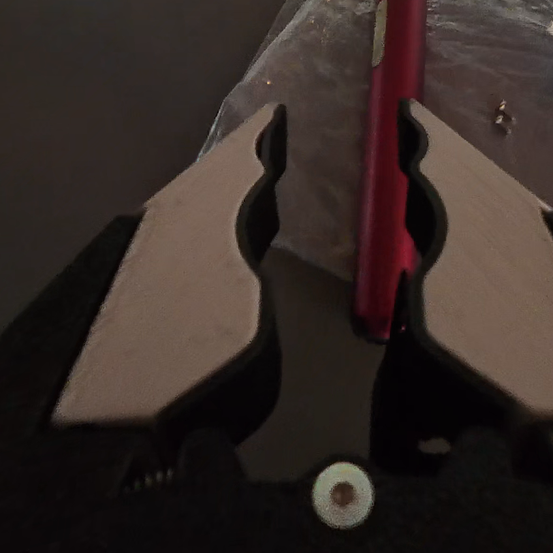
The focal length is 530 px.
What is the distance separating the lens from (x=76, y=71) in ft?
0.744

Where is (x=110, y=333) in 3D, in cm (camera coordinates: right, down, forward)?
(-2.2, 0.6, 7.9)

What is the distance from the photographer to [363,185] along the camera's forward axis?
173 mm

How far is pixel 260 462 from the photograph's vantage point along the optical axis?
0.175 metres

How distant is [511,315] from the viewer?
0.074 m

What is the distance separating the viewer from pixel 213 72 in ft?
0.697

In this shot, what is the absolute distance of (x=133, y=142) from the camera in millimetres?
212

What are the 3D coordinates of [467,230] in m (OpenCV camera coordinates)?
(0.033, -0.008, 0.087)

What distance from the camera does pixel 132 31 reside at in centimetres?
22.6

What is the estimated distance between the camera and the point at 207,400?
0.072 metres

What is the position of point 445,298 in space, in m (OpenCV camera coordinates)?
(0.025, 0.003, 0.077)

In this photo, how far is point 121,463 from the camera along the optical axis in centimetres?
6.7
